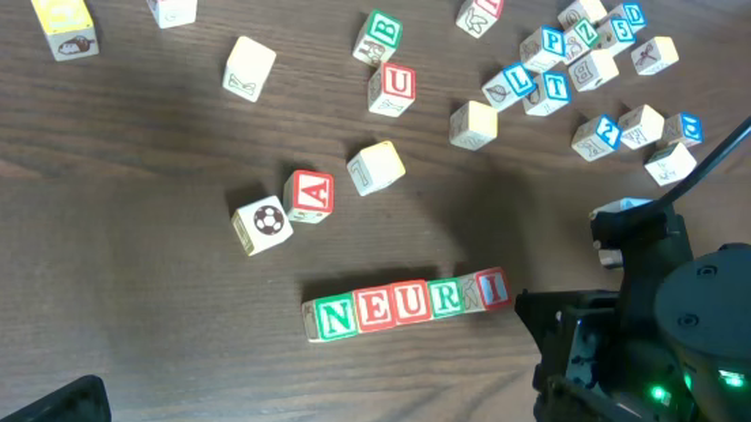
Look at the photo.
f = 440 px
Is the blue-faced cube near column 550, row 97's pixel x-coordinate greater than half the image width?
Yes.

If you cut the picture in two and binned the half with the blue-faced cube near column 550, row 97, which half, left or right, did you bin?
Right.

